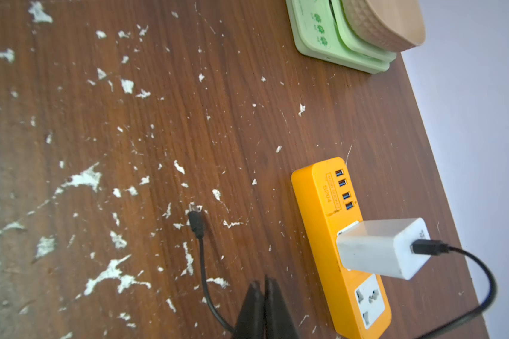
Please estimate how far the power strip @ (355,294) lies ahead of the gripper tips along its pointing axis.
0.055 meters
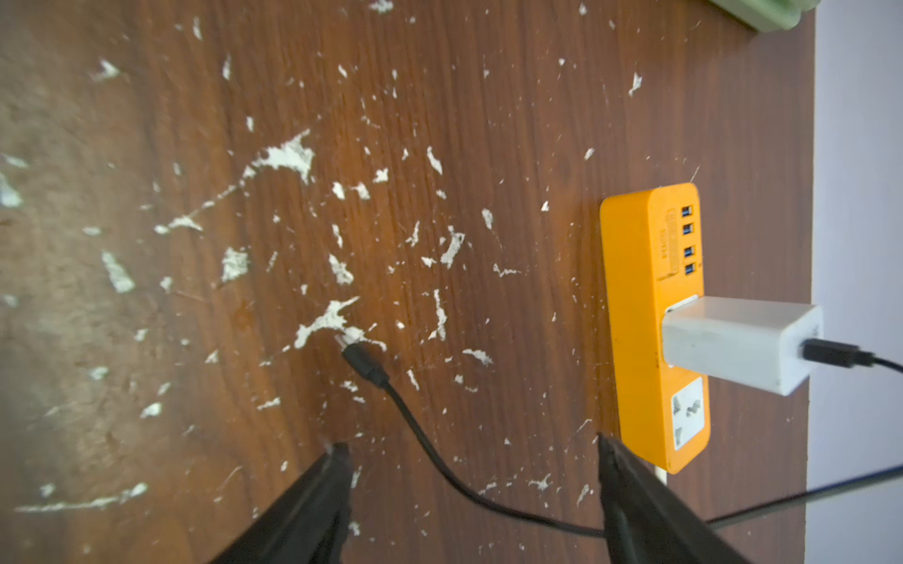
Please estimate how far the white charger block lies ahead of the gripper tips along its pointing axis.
0.061 meters
